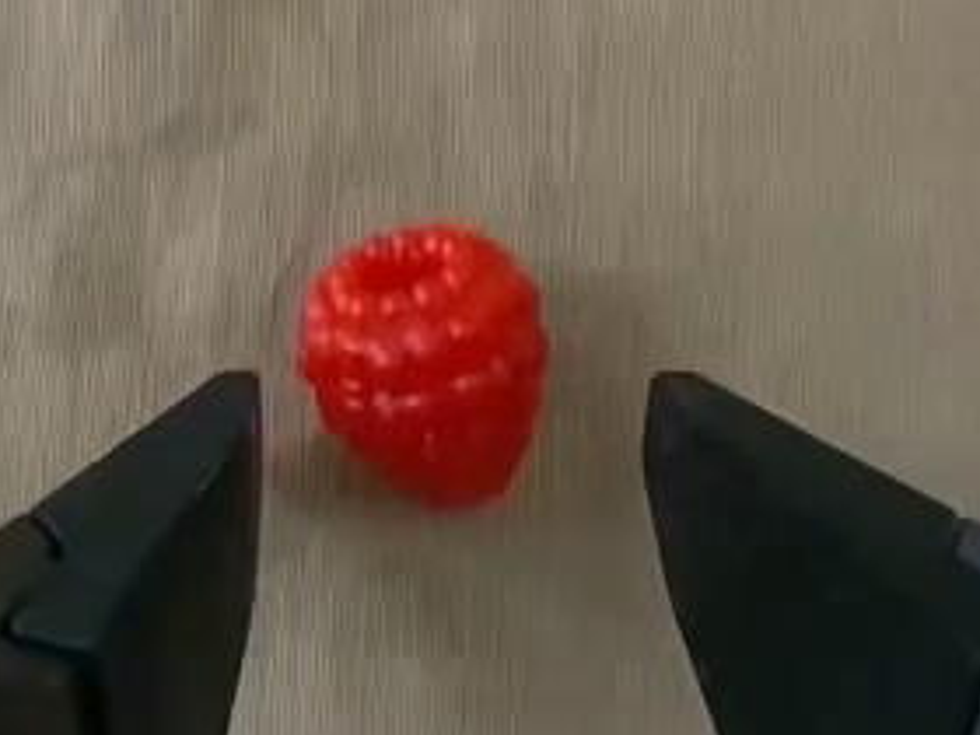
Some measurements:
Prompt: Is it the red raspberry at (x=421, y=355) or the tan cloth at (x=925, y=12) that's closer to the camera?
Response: the red raspberry

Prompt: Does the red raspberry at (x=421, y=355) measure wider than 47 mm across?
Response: no

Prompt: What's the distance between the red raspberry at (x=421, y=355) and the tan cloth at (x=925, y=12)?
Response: 7 cm

